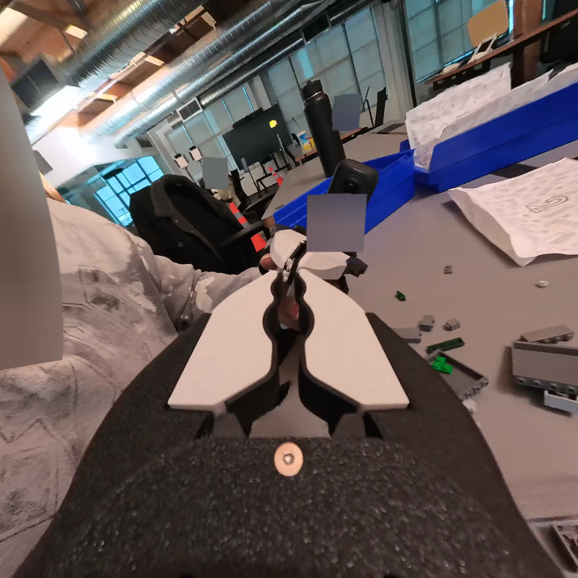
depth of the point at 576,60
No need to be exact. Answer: Roughly 247 centimetres
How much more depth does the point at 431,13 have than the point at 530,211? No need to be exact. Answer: Roughly 445 centimetres
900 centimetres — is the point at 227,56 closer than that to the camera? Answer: Yes
